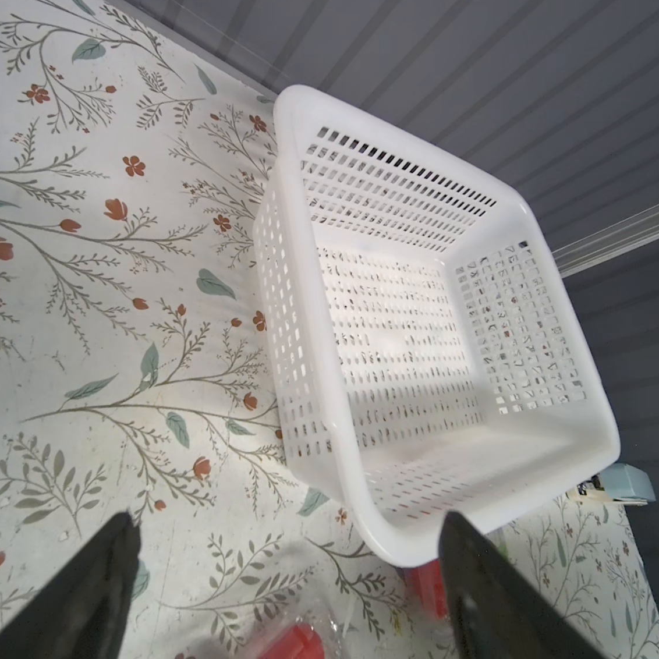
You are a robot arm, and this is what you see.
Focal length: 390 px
Relative to the gripper, the white perforated plastic basket at (443, 403) is on the right.
Along where the gripper points, the separation between its tips and the white perforated plastic basket at (443, 403) is 25.0 cm.
